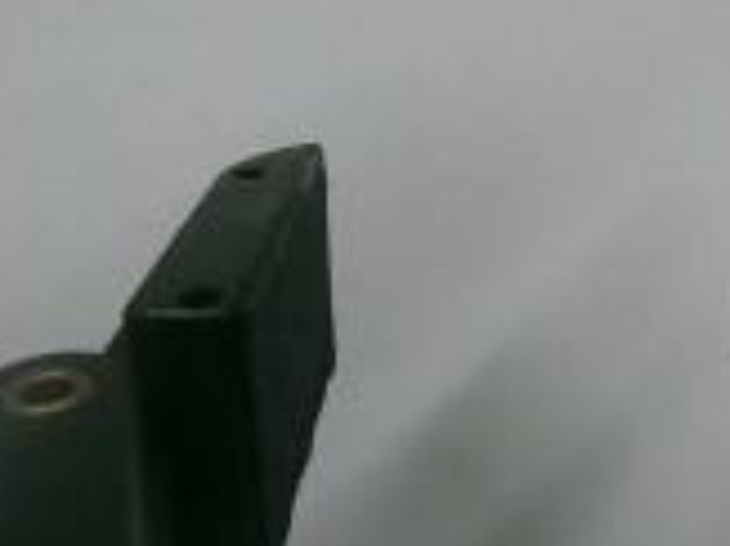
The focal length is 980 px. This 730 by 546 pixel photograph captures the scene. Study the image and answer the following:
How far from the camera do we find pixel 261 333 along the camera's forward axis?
82 mm

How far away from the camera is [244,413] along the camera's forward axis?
3.15 inches

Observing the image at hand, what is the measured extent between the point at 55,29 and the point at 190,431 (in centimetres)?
10.4

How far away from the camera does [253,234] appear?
9.0 centimetres

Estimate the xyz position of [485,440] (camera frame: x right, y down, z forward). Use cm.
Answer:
(1.7, 2.3, 13.1)

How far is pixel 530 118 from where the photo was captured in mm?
155

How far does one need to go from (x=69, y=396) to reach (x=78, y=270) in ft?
0.231

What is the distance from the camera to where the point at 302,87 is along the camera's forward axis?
6.23 inches

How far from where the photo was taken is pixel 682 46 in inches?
6.37

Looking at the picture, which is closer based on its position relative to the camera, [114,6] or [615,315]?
[615,315]

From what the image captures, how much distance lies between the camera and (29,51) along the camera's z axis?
0.162 m

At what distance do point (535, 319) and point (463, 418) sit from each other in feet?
0.060

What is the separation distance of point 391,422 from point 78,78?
75mm

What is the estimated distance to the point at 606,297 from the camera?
0.140m

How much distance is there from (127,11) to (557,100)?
0.072 meters

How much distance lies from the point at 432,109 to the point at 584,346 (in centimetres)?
4.6

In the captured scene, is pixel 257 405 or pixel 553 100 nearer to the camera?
pixel 257 405

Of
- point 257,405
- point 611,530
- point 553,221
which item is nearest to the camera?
point 257,405

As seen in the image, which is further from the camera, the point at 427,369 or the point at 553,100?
the point at 553,100

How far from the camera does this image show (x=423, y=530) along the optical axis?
0.412 feet

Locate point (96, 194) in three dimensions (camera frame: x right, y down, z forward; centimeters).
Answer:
(-3.9, -1.2, 14.9)

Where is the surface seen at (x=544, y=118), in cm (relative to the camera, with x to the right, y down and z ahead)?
(2.9, -2.5, 15.5)

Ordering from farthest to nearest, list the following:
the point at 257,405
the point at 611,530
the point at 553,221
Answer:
the point at 553,221 > the point at 611,530 > the point at 257,405
